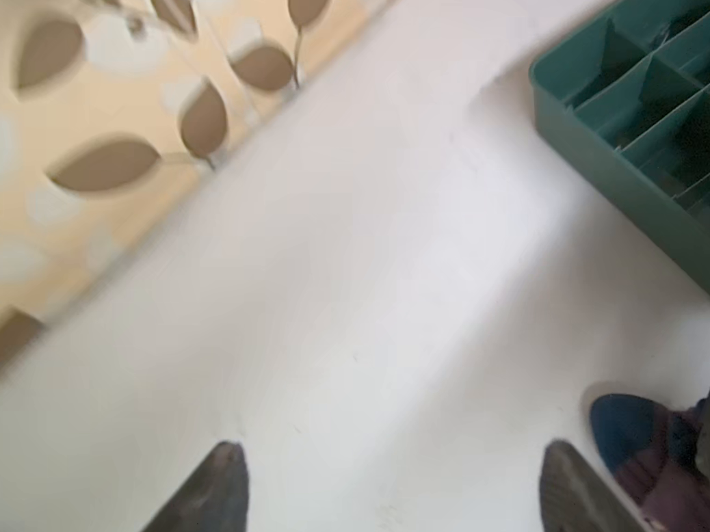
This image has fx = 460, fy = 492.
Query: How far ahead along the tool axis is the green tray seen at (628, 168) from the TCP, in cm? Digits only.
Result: 30.4
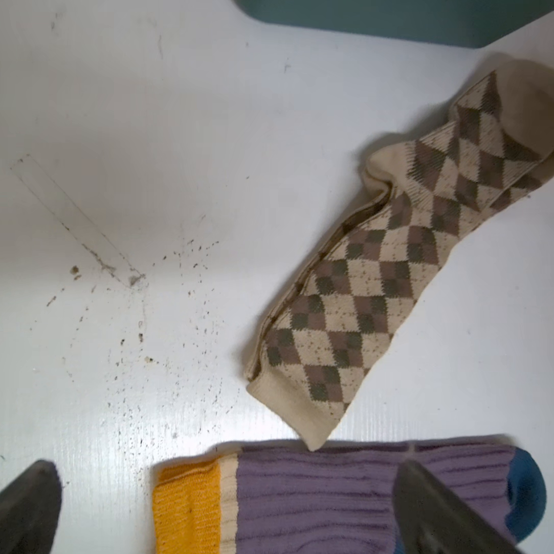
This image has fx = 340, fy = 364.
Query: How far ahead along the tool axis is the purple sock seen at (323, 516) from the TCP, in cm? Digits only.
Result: 8.1
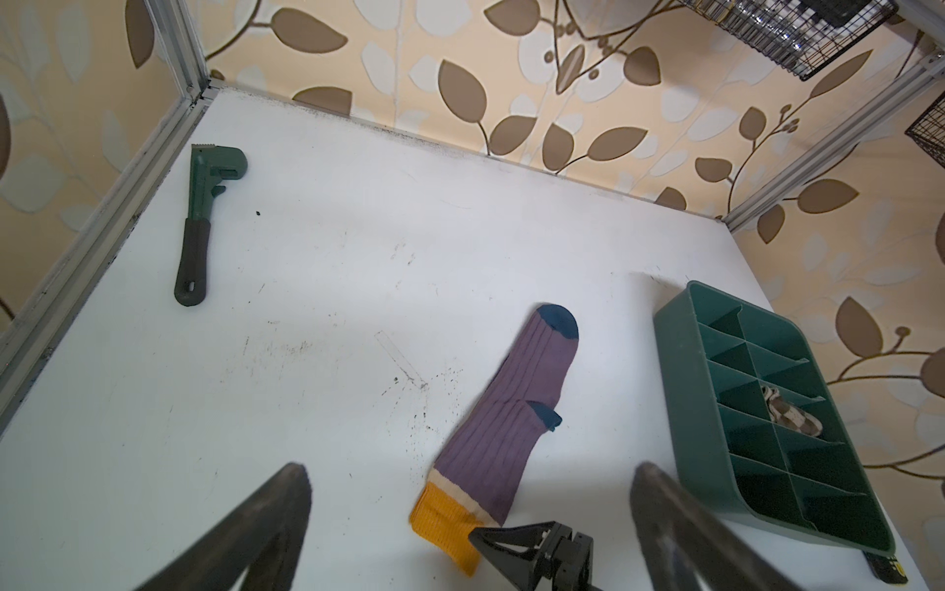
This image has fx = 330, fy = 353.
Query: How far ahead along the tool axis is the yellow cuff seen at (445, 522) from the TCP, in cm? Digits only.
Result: 13.6
